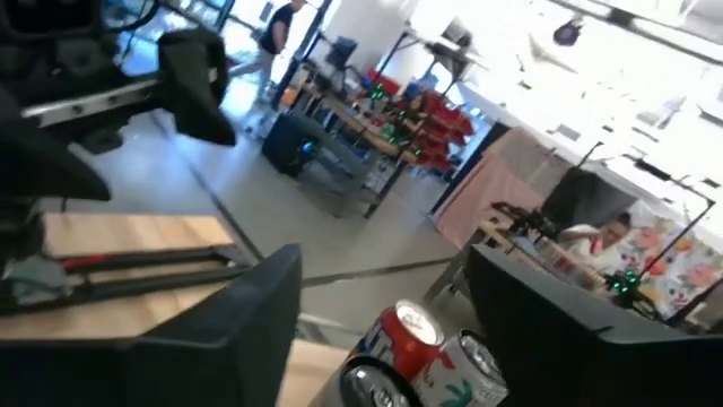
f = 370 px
Should the end effector go left or right so it's aligned with the can located at x=460, y=382? Right.
In the camera on the hand, the can located at x=460, y=382 is how much up or down from the gripper center line, in cm? That's 17.0cm down, gripper frame.
Along the approach axis, how far is the can located at x=460, y=382 ahead of the jaws, in cm? The can located at x=460, y=382 is 11.3cm ahead.
